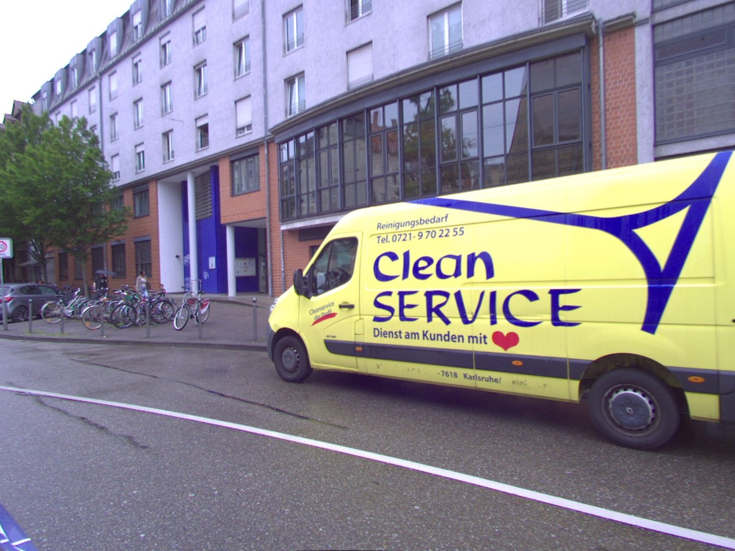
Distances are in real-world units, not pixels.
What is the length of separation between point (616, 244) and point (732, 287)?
0.85m

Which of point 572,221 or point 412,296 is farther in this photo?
point 412,296

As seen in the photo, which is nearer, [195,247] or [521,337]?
[521,337]

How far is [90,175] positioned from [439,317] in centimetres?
2498

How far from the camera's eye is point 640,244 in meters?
4.00

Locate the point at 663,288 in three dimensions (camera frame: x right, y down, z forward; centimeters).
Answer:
(242, 10, 386)

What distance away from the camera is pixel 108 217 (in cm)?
2563

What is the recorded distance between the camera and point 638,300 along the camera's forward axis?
3.96m

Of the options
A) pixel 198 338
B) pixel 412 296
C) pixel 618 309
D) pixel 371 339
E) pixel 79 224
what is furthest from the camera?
pixel 79 224

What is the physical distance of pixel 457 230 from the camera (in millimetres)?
5078

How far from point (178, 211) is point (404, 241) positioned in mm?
26330

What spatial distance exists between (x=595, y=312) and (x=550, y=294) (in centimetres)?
41

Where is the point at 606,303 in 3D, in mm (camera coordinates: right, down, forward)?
(2085, 241, 4099)

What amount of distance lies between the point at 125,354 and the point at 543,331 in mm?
8889

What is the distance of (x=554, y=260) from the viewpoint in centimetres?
440

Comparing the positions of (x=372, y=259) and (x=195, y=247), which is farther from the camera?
(x=195, y=247)

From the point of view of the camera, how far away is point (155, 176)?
27.2 metres

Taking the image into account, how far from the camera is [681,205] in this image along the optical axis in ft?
12.7

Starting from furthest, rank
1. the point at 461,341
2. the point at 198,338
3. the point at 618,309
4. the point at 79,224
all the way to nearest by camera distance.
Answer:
the point at 79,224 → the point at 198,338 → the point at 461,341 → the point at 618,309

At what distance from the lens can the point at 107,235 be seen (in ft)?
84.3

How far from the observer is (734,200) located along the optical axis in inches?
143

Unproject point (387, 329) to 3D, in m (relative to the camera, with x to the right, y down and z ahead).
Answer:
(0.24, 0.63, 5.50)

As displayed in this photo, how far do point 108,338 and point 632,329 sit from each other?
1200cm
